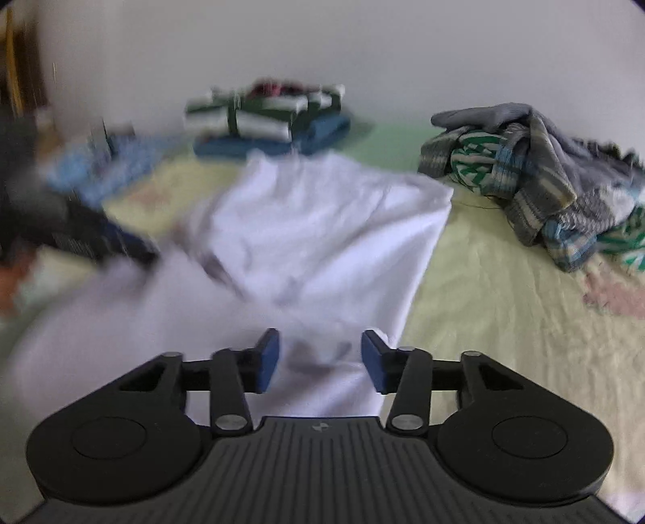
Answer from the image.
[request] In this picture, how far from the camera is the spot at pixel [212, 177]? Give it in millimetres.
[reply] 414 mm
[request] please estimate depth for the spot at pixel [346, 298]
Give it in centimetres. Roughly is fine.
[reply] 21 cm
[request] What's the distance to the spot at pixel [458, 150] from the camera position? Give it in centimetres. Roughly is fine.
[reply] 35 cm
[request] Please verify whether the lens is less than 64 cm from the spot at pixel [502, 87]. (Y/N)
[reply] Y
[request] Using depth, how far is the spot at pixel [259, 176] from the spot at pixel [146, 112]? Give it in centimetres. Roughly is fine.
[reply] 81 cm
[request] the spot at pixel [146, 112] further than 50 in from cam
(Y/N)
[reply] N
